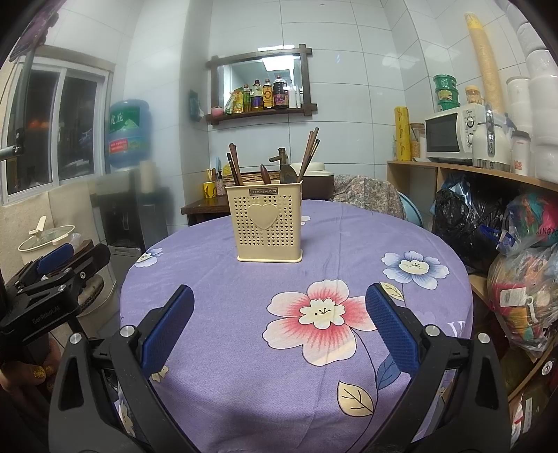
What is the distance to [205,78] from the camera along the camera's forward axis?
1.255 meters

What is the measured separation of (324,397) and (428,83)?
4.937 ft

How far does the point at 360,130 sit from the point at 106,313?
2031 millimetres

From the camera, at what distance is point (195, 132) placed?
1230 mm

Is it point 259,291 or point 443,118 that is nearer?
point 259,291

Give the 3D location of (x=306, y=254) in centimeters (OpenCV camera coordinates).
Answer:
(5.6, 6.2, 44.7)

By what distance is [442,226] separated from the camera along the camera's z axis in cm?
66.6

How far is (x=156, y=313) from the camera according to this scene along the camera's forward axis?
7.5 cm

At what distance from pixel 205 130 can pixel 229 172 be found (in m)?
0.373

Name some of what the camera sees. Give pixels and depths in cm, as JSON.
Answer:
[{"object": "cream perforated utensil holder", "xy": [267, 225], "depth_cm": 40.0}]

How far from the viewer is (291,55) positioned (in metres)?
1.180

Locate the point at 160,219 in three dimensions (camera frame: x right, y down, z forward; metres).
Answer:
(-0.707, -0.033, 1.137)

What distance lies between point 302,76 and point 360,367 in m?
1.566

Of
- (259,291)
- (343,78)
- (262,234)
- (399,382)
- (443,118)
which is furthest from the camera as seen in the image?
(343,78)

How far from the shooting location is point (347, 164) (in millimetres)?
1394

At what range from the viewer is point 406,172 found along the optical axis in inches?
52.48

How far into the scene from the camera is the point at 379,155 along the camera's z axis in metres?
1.348

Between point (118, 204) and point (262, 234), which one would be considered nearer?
point (262, 234)
